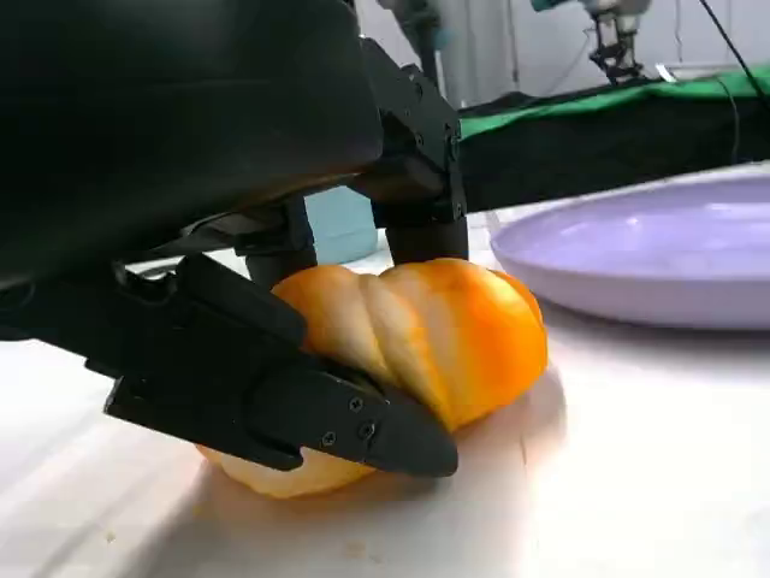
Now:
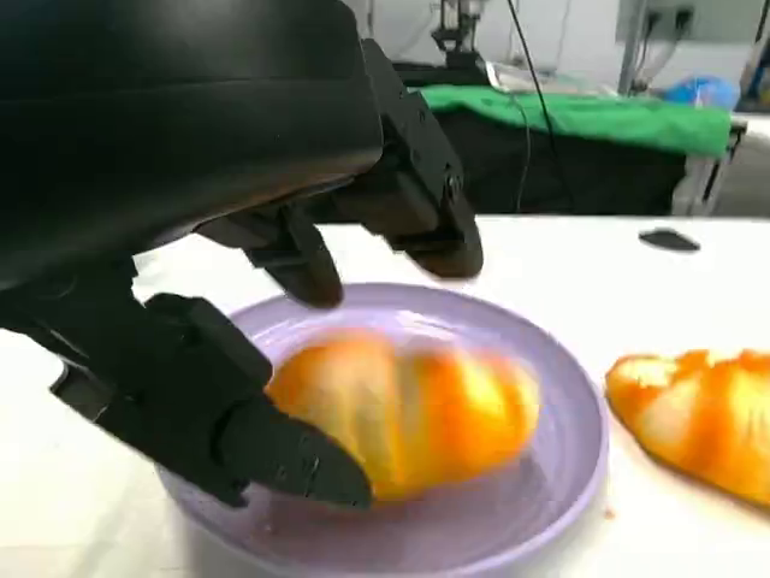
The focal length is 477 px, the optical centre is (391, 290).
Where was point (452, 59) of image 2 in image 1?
[615, 74]
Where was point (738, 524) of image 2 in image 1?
out of view
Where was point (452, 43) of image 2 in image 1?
[613, 60]
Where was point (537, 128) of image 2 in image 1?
[744, 94]
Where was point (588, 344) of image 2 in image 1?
out of view
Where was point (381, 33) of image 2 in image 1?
[529, 83]
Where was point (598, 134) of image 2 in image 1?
out of view
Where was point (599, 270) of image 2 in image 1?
out of view
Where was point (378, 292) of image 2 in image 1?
[652, 195]
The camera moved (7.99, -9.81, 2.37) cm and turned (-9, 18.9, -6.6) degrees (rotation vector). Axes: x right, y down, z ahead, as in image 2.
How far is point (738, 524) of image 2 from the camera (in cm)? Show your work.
In image 1: out of view, so can't triangulate
Estimated depth ≈ 18.4 cm
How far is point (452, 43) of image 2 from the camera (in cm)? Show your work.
In image 1: (613, 60)
Lens distortion: small
With the camera's turn undone = (613, 60) rotated by (9, -18.9, 6.6) degrees = (480, 8)
Disparity in y = 8 − 43 = -35 px
Pixels from centre = 8 − 290 = -282 px
Depth = (focal length × move down − pixels from centre × move ahead) / disparity = (477 × (-9.81) − (-282) × 2.37) / (-35) = (-4679.37 − (-668.34)) / (-35) = -4011.03 / (-35) = 114.6 cm
